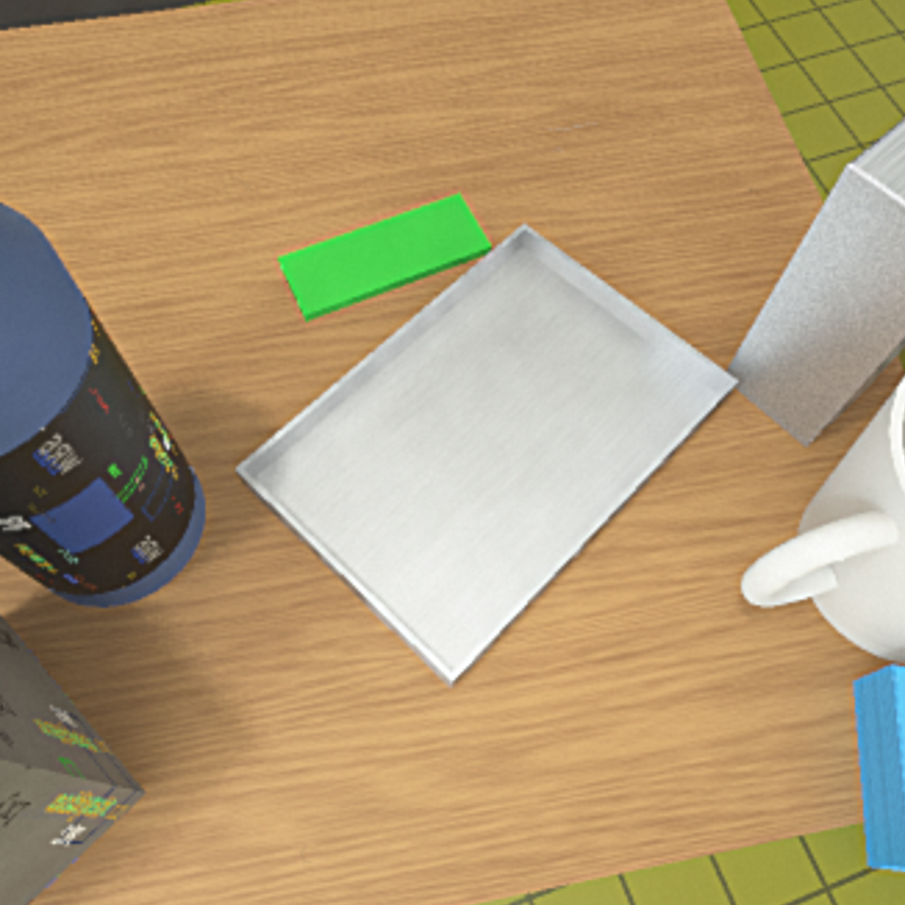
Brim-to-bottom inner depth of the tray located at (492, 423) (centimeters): 1
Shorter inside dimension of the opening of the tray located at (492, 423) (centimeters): 10
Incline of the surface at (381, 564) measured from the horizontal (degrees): 0
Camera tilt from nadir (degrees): 26
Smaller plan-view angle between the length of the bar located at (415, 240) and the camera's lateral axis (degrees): 25
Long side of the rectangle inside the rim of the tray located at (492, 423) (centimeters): 15
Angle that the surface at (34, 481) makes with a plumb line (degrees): 0
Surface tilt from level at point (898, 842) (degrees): 88
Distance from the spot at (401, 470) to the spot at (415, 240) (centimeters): 10
